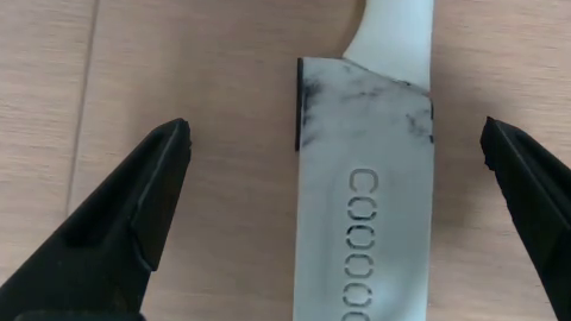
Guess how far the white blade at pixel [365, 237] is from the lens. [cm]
13.7 centimeters
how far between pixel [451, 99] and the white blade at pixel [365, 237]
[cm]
6.9 centimeters
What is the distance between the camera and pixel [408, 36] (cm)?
14.1 centimeters
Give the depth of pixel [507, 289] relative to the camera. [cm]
15.4 centimeters
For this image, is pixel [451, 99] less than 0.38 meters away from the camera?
yes
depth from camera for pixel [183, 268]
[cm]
15.6 centimeters
